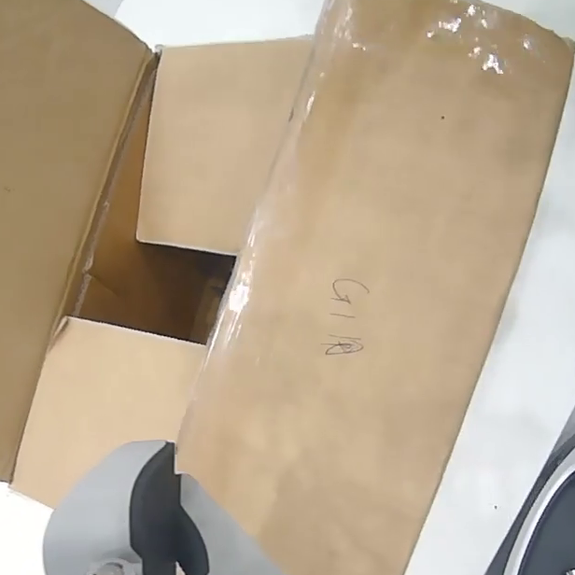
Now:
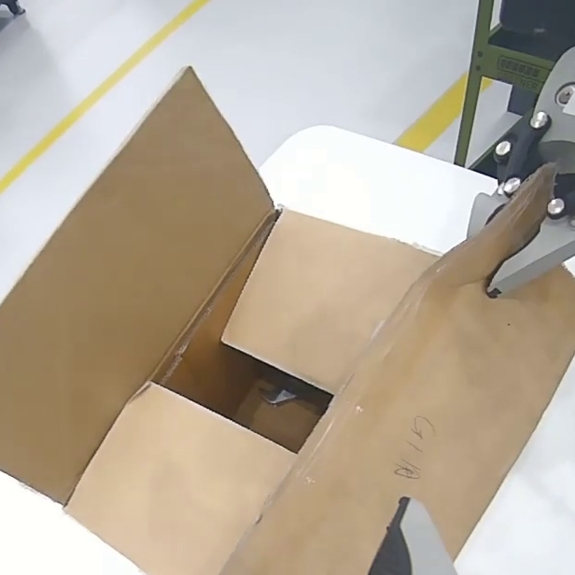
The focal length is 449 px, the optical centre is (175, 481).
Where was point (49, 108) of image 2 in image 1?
out of view
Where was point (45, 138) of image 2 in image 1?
out of view
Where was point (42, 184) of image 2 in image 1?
out of view
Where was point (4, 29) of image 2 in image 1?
out of view
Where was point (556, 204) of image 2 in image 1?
out of view
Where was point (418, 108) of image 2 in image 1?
out of view
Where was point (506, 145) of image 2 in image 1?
out of view
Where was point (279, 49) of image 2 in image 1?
out of view
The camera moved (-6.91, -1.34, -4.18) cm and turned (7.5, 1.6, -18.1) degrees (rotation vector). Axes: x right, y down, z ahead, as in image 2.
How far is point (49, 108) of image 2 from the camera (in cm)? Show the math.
In image 1: out of view, so can't triangulate
Depth ≈ 208.0 cm
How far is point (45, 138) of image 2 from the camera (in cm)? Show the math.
In image 1: out of view, so can't triangulate
Depth ≈ 199.8 cm
